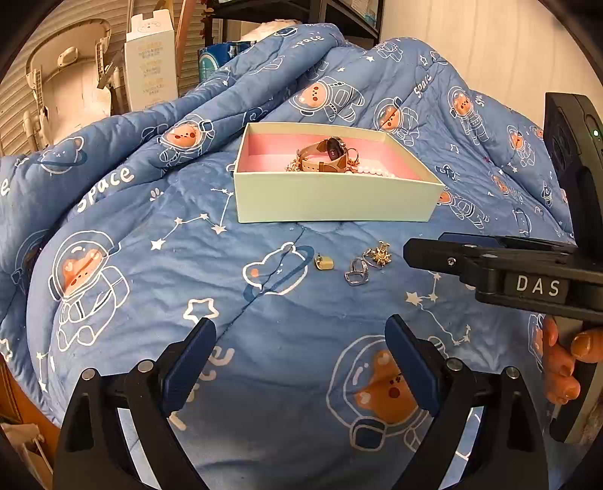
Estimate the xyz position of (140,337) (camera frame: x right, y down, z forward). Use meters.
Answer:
(-0.097, 0.050, 0.108)

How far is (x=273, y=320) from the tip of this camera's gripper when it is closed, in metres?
0.019

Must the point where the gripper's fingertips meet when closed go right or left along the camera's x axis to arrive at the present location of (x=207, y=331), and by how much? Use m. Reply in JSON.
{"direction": "left", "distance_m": 0.044}

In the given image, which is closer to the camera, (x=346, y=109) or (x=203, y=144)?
(x=203, y=144)

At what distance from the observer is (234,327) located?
130mm

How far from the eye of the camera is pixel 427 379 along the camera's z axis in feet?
0.210

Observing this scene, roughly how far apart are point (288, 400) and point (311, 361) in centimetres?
2.6

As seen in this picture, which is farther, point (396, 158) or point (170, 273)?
point (396, 158)

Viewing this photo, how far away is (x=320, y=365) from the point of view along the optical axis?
0.118 metres

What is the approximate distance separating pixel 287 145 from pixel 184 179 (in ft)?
0.471

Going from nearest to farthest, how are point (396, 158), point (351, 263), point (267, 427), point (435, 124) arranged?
point (267, 427) < point (351, 263) < point (396, 158) < point (435, 124)

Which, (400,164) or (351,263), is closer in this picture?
(351,263)

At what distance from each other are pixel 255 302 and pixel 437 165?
1.280 ft

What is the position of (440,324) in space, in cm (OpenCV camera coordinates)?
(10.0, 5.1, 14.0)

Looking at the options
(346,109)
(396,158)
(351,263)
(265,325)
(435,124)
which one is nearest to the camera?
(265,325)

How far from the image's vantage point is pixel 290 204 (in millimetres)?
190

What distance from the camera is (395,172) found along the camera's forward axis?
282mm

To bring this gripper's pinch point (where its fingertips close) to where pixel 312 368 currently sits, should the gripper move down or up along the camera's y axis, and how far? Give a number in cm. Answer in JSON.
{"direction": "down", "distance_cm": 2.8}

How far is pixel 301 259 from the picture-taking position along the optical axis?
0.175 meters

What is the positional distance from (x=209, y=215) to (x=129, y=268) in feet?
0.281

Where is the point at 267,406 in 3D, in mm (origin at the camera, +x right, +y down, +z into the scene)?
(-17, 78, 98)

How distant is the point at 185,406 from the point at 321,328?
0.300 feet

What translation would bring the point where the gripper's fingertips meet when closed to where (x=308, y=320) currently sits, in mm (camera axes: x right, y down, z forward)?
(4, 7, 9)

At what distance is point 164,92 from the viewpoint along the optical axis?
35.3cm

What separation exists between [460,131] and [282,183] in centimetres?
44.4

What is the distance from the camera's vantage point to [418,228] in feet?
0.707

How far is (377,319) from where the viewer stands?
0.142 m
